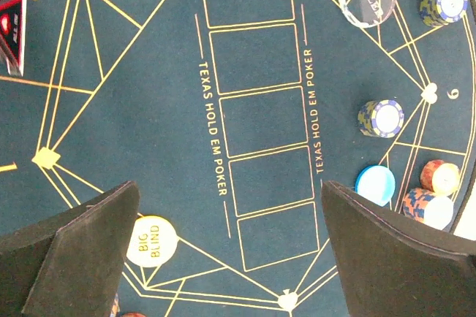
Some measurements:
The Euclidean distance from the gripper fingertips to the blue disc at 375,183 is 10.4 in.
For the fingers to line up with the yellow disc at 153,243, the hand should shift 3.0 in left.
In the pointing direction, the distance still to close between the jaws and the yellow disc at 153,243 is 1.6 in.
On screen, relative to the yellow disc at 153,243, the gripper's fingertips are higher.
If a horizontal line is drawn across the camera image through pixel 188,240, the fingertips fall above it.
